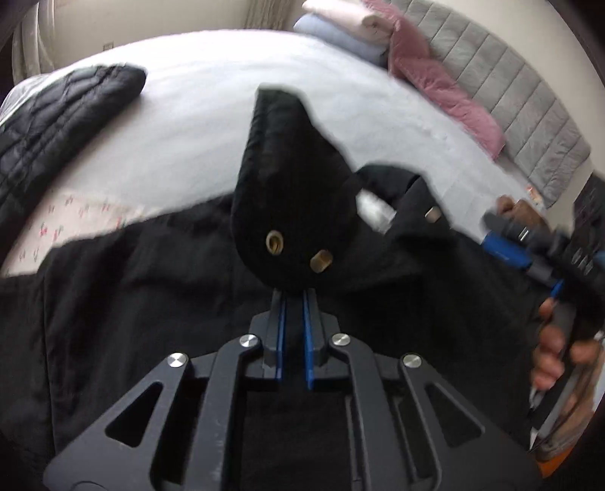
Looking through the camera, the pink quilt at x=446, y=87 is about 82 cm away.
The camera sees the white bed at x=208, y=113 at a depth of 29 cm.
The z-distance from the camera to the large black jacket at x=132, y=302 is 12 cm.
Along the camera's viewing axis, pixel x=180, y=309 is 13 cm out.
